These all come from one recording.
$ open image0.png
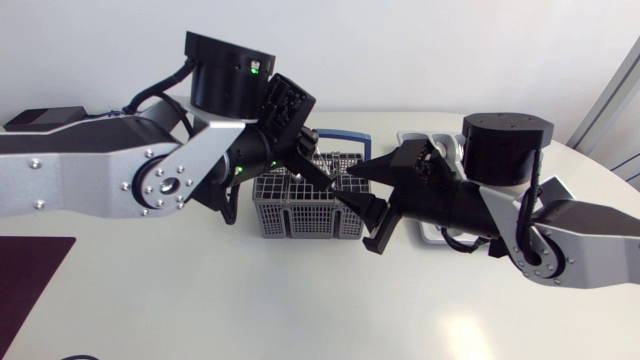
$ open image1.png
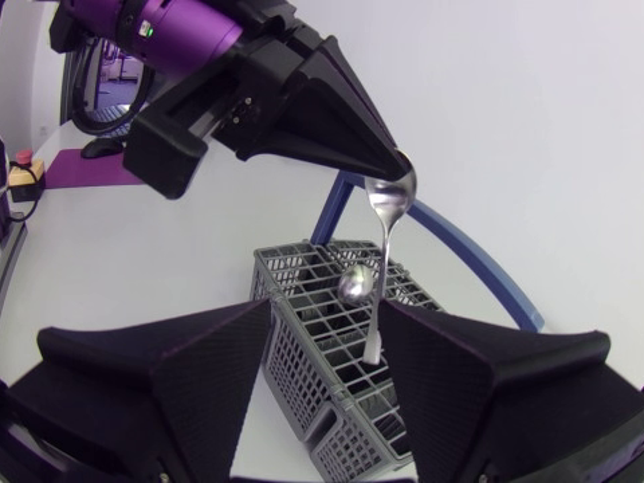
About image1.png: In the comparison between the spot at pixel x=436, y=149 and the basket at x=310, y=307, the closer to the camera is the basket at x=310, y=307.
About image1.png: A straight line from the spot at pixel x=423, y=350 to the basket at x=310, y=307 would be six inches long.
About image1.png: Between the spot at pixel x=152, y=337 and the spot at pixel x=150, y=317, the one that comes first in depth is the spot at pixel x=152, y=337.
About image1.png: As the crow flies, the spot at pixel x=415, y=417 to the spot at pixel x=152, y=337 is three inches.
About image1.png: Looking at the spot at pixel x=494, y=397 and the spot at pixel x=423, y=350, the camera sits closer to the spot at pixel x=494, y=397.
